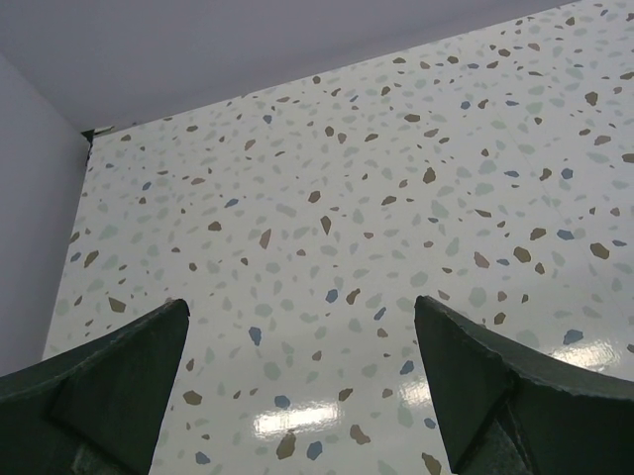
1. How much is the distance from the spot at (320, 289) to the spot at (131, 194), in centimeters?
About 32.4 centimeters.
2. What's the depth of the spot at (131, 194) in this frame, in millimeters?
About 546 millimeters.
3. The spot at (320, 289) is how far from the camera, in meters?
About 0.412 meters.
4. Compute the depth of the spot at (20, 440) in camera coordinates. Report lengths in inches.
About 2.5 inches.
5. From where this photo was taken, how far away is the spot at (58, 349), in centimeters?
About 43.7 centimeters.
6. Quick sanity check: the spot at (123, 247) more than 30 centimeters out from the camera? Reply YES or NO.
YES.
